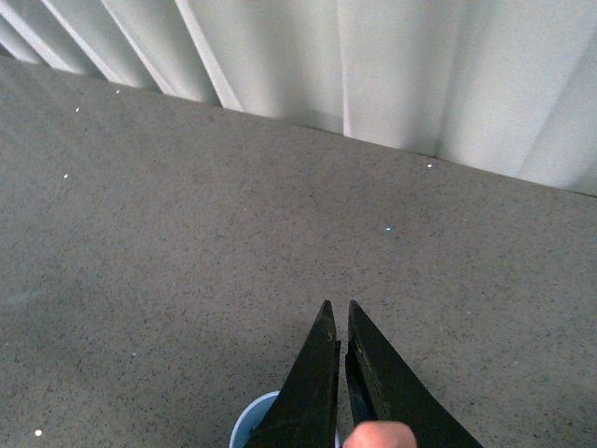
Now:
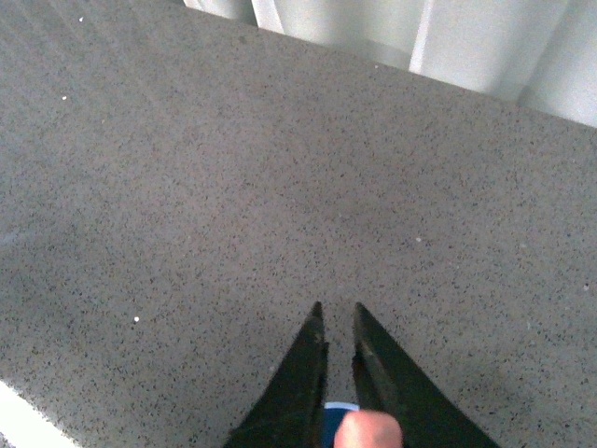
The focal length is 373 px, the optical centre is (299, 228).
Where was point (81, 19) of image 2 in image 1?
[77, 109]
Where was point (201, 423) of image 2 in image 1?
[190, 433]
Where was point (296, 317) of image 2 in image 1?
[262, 340]
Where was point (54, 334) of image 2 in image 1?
[65, 373]
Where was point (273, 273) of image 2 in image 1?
[243, 306]
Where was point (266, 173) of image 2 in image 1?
[234, 226]
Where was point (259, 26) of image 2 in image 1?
[224, 107]
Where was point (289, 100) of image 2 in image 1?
[250, 165]
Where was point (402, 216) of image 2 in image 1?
[341, 251]
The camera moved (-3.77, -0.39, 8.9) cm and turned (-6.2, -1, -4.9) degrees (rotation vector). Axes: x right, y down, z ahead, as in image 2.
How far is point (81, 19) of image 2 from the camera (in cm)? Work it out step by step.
Same point in image 1: (77, 109)
Lens distortion: small
Without the rotation = (77, 109) rotated by (6.2, 1, 4.9) degrees = (89, 45)
Shift in y = 45 - 19 = 26 px
Pixels from centre = 45 - 228 = -183 px
Depth = (focal length × move down - pixels from centre × move ahead) / shift = (373 × (-0.39) - (-183) × 8.9) / 26 = (-145.47 - (-1628.7)) / 26 = 1483.23 / 26 = 57.0 cm
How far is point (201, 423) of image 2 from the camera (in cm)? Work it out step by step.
Same point in image 1: (190, 433)
Lens distortion: small
Without the rotation = (190, 433) rotated by (6.2, 1, 4.9) degrees = (188, 373)
Shift in y = 373 - 423 = -50 px
Pixels from centre = 373 - 228 = 145 px
Depth = (focal length × move down - pixels from centre × move ahead) / shift = (373 × (-0.39) - 145 × 8.9) / (-50) = (-145.47 - 1290.5) / (-50) = -1435.97 / (-50) = 28.7 cm
